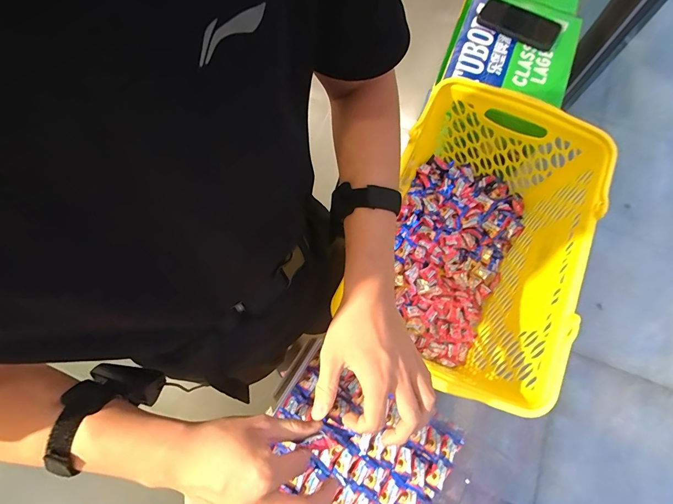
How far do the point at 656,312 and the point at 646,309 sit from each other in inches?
1.31

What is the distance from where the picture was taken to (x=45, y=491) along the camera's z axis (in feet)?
4.286

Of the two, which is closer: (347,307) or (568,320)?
(347,307)

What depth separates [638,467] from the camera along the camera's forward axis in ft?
3.896

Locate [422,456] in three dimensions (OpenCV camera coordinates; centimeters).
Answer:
(13.0, 30.9, 50.5)

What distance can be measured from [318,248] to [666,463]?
5.270 feet

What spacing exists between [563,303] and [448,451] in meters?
0.276

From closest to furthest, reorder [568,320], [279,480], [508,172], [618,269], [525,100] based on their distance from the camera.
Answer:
[279,480], [568,320], [525,100], [508,172], [618,269]

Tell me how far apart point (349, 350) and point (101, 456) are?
0.740 feet

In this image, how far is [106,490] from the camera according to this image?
1340 millimetres

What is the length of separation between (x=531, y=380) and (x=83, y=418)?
519 millimetres

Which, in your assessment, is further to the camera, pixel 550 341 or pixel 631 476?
pixel 631 476

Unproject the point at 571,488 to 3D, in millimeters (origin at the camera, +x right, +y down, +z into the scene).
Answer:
(818, 825, 1168)

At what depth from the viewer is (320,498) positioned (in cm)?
29.8

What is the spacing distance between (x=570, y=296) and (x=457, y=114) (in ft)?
1.183

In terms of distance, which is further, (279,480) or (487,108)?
(487,108)

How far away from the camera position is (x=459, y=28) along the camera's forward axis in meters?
0.692

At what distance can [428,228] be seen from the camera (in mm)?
678

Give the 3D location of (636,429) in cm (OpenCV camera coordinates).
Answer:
(109.5, 64.9, 122.5)

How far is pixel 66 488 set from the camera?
4.360 ft

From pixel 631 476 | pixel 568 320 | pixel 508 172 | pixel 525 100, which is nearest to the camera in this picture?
pixel 568 320

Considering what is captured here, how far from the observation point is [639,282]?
1.441 meters

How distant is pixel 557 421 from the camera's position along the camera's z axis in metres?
1.247
